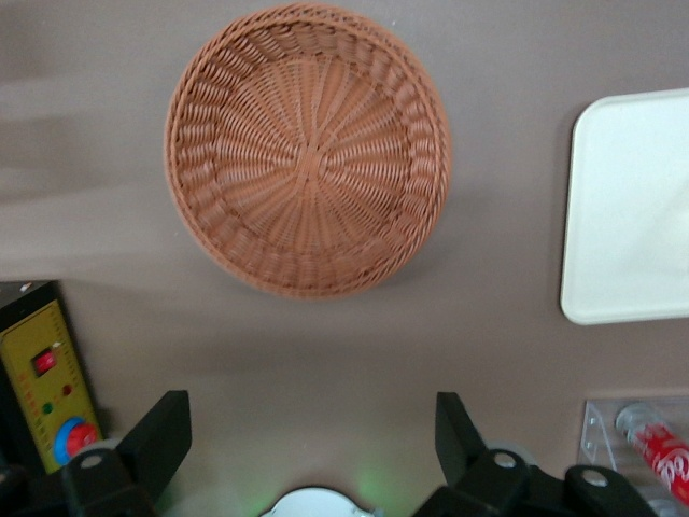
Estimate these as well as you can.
- Compute the depth of the basket seen at (307, 151) in camera coordinates.
- 45.9 centimeters, roughly.
- Does the cream tray seen at (630, 210) sit beyond the 30 centimeters mark from the camera?
- Yep
- Point (392, 201) to the basket seen at (307, 151), how far?
- approx 11.0 centimeters
